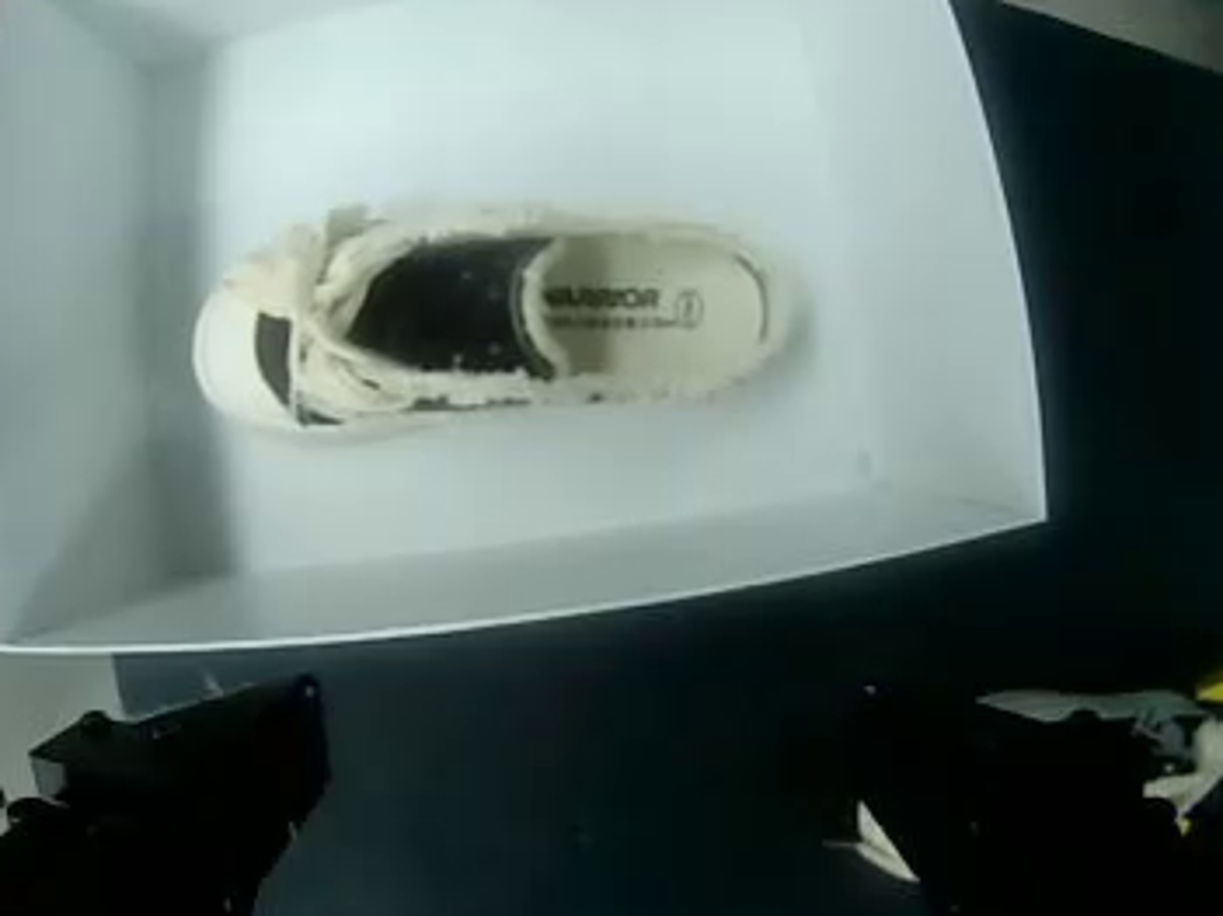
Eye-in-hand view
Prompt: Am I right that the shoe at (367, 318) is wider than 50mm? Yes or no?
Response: Yes.

